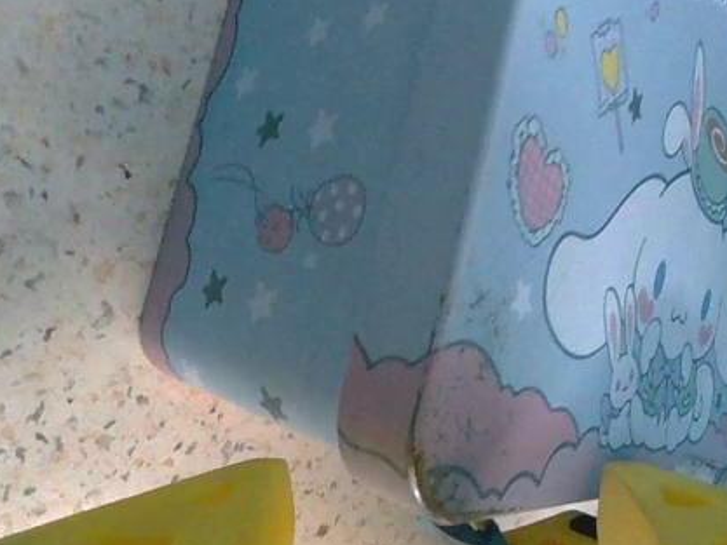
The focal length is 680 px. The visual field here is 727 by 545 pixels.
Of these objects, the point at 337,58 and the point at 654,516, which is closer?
the point at 654,516

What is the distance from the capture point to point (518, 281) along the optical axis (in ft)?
0.318

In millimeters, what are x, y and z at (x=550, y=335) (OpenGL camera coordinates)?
(30, -10, -106)

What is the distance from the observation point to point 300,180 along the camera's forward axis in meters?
0.107

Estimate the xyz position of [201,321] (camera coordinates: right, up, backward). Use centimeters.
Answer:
(-2.7, -0.8, -11.8)

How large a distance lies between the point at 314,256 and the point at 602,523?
0.054 m

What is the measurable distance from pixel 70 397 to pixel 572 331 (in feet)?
0.301

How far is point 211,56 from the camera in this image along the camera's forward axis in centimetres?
14.0

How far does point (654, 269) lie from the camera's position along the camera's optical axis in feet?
0.433

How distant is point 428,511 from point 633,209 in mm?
68

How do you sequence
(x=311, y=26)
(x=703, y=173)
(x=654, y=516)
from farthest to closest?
(x=703, y=173)
(x=311, y=26)
(x=654, y=516)

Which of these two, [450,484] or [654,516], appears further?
[450,484]

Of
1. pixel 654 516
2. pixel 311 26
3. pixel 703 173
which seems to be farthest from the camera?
pixel 703 173

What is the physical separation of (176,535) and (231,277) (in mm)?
49

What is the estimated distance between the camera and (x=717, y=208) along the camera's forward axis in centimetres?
15.4

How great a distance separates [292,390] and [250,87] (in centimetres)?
5.8

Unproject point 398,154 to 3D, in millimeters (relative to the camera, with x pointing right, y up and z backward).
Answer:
(5, 16, -94)

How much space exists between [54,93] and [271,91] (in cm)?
3.7

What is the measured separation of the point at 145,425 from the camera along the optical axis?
0.143 m

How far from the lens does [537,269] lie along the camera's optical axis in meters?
0.100

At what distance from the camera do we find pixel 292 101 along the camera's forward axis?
0.115 metres

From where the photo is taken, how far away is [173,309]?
0.410ft

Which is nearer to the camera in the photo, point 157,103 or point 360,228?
point 360,228
